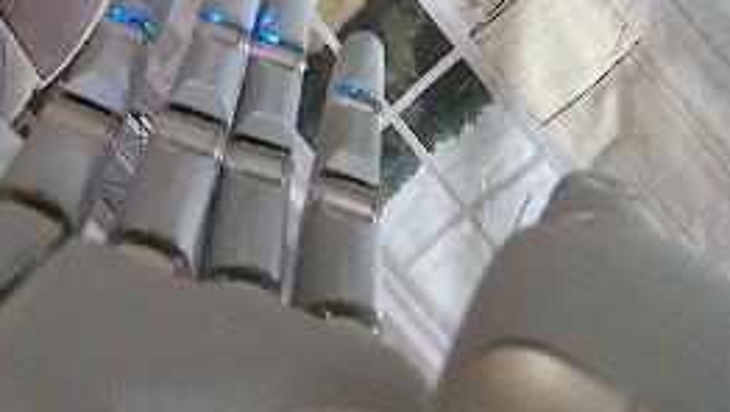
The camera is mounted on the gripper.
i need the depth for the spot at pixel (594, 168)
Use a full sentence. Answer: From the viewpoint of this photo, the spot at pixel (594, 168) is 63.3 cm away.
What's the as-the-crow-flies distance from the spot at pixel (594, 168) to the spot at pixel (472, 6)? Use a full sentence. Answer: The estimated distance from the spot at pixel (472, 6) to the spot at pixel (594, 168) is 18.6 cm.
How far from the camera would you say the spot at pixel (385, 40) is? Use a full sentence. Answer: The camera is separated from the spot at pixel (385, 40) by 59.9 cm.
